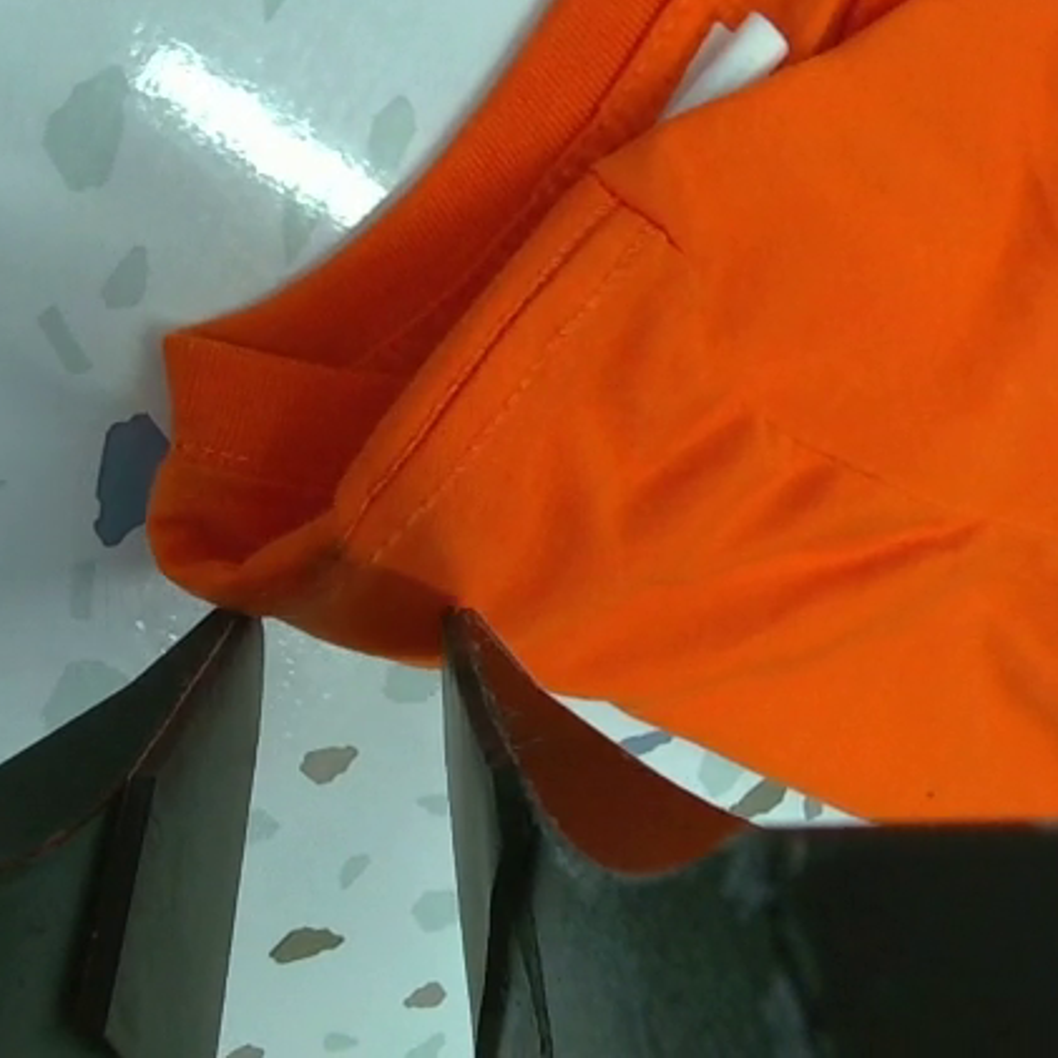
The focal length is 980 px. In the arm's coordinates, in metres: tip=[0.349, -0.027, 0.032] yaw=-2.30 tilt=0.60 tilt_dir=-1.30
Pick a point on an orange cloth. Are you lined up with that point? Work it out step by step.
Orange cloth: pixel (775, 398)
Where the gripper would land if it went straight down: (336, 604)
Gap right in the picture ≈ 0.091 m
Gap up in the picture ≈ 0.022 m
Picture right, in the arm's axes = (cos(yaw), sin(yaw)) = (cos(-2.30), sin(-2.30)) = (-0.666, -0.746)
Picture up, in the arm's axes = (-sin(yaw), cos(yaw)) = (0.746, -0.666)
Move = gap right · picture right + gap up · picture up = 0.091 · (-0.666, -0.746) + 0.022 · (0.746, -0.666) = (-0.044, -0.083) m
New position = tip + move = (0.349, -0.027) + (-0.044, -0.083) = (0.305, -0.110) m
Length of the move = √((-0.044)² + (-0.083)²) = 0.094 m
Lined up (within 0.02 m)? 0.094 ≥ 0.02, so no
